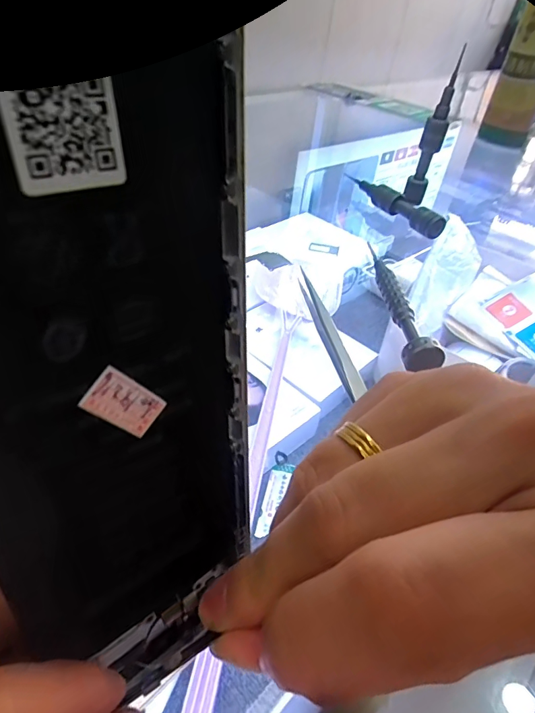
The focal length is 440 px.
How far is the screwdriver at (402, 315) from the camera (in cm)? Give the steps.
Opposite edges: (368, 244), (411, 372)
True size across the line of sight: about 7.5 cm
Apparent size = sqrt((411 - 368)^2 + (372 - 244)^2) = 135 px
Distance = focal length * true size / apparent size = 440 * 7.5 / 135 = 24.4 cm
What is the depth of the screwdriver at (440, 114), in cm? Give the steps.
Opposite edges: (464, 44), (411, 204)
True size across the line of sight: about 13.2 cm
Apparent size = sqrt((464 - 411)^2 + (204 - 44)^2) = 169 px
Distance = focal length * true size / apparent size = 440 * 13.2 / 169 = 34.4 cm
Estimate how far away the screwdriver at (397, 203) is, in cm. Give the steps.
Opposite edges: (346, 176), (443, 231)
True size across the line of sight: about 8.8 cm
Apparent size = sqrt((443 - 346)^2 + (231 - 176)^2) = 112 px
Distance = focal length * true size / apparent size = 440 * 8.8 / 112 = 34.6 cm
